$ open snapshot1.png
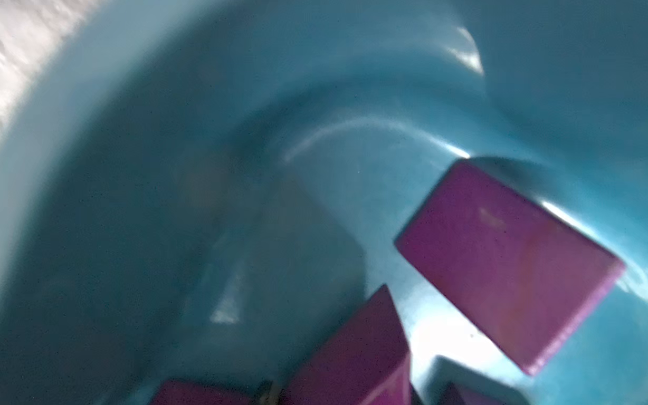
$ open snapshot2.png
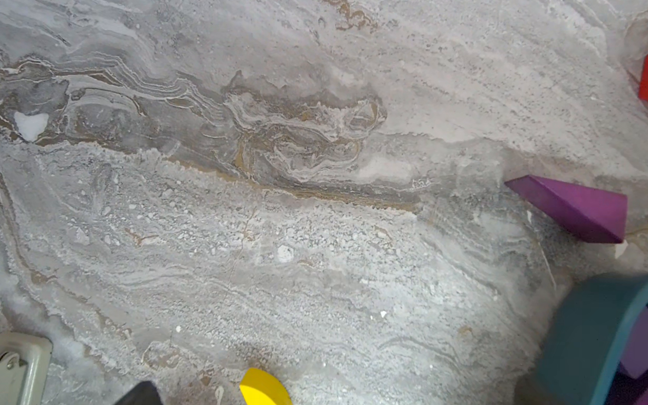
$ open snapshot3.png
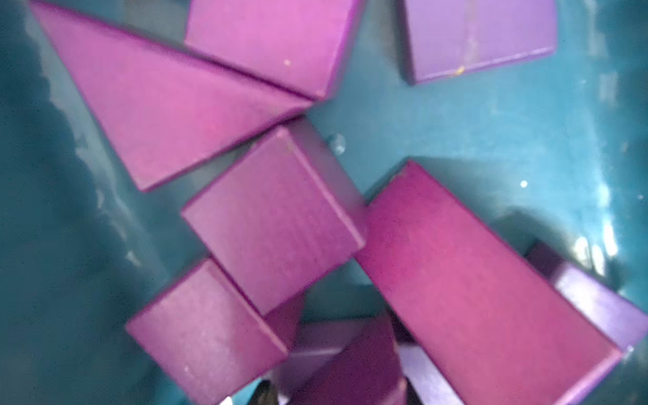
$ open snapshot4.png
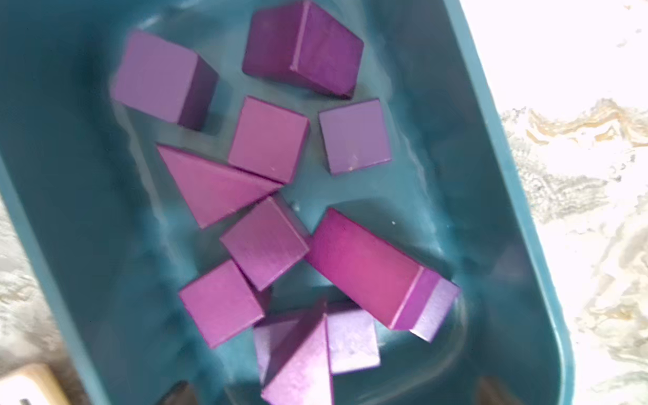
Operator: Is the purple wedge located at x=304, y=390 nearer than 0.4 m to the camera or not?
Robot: Yes.
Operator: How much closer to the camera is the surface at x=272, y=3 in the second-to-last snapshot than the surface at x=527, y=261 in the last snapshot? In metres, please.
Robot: 0.062 m.
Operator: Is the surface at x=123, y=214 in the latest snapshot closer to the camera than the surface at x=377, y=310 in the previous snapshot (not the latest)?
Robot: No.
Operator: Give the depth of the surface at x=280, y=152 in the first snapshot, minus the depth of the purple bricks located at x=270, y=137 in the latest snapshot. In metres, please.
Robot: -0.065 m.
